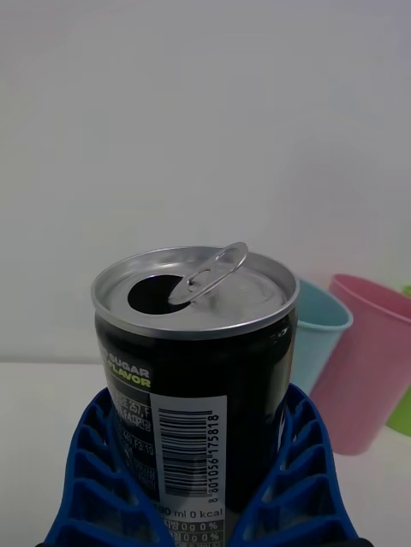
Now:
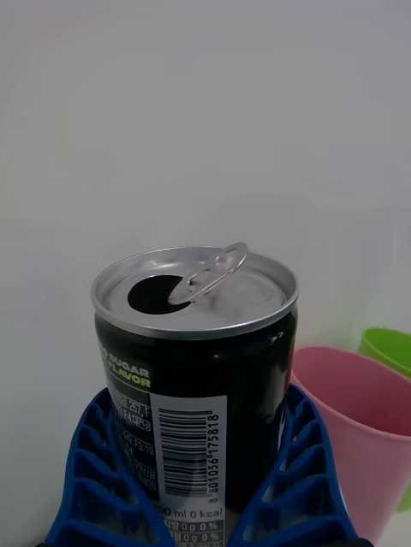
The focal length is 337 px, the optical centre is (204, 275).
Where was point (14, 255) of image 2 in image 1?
[167, 152]
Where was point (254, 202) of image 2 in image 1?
[325, 150]
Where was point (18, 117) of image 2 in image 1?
[188, 67]
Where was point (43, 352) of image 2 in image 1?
[169, 221]
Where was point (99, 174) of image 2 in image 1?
[225, 109]
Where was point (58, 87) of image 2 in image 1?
[212, 51]
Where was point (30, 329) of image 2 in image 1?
[165, 203]
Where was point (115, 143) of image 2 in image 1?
[237, 90]
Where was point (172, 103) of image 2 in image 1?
[278, 69]
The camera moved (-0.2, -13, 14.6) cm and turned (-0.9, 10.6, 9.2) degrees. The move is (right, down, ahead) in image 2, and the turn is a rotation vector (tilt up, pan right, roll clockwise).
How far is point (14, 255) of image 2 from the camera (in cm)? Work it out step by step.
In image 1: (167, 152)
Lens distortion: small
Without the rotation = (167, 152) rotated by (0.9, -10.6, -9.2) degrees = (81, 153)
Parallax in y = 153 - 255 = -102 px
Pixels from centre = 153 - 275 = -122 px
Depth = (focal length * move down - pixels from centre * move ahead) / parallax = (337 * (-13) - (-122) * 14.6) / (-102) = (-4381 - (-1781.2)) / (-102) = -2599.8 / (-102) = 25.5 cm
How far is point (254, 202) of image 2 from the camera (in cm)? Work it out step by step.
In image 1: (325, 150)
Lens distortion: small
Without the rotation = (325, 150) rotated by (0.9, -10.6, -9.2) degrees = (238, 137)
Parallax in y = 137 - 202 = -65 px
Pixels from centre = 137 - 275 = -138 px
Depth = (focal length * move down - pixels from centre * move ahead) / parallax = (337 * (-13) - (-138) * 14.6) / (-65) = (-4381 - (-2014.8)) / (-65) = -2366.2 / (-65) = 36.4 cm
